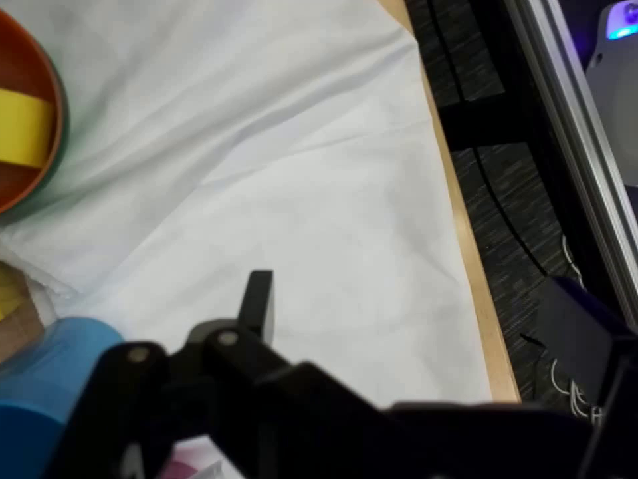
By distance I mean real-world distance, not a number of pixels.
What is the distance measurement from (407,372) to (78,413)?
350 millimetres

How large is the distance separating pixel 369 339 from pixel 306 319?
56 millimetres

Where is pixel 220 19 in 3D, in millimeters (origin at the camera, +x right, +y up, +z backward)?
(-66, 148, -328)

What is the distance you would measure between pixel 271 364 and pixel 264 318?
25 mm

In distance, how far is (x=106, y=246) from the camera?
0.31 m

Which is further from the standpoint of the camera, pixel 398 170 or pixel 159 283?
pixel 398 170

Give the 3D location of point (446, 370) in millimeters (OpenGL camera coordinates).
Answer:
(110, -113, -419)

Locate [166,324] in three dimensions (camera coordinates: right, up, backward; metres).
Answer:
(-0.107, -0.060, -0.344)

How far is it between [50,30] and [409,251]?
292mm

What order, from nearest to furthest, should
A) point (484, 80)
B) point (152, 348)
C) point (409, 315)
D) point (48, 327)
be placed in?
1. point (152, 348)
2. point (48, 327)
3. point (409, 315)
4. point (484, 80)

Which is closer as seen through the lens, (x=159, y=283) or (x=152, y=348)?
(x=152, y=348)

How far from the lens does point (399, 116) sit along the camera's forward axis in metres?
0.39

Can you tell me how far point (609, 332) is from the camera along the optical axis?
0.410ft

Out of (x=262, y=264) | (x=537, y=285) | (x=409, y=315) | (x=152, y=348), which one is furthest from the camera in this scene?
(x=537, y=285)

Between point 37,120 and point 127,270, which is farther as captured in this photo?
point 127,270

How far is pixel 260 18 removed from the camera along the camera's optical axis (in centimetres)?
33.7

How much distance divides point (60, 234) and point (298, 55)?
0.20m

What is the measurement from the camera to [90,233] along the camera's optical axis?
30.4 cm

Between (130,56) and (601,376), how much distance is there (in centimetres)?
30.5

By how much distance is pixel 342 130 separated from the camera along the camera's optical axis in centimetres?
37.1

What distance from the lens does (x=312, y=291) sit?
0.38 meters

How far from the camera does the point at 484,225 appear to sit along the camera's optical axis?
1645 mm

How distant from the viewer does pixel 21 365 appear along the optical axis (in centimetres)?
23.5
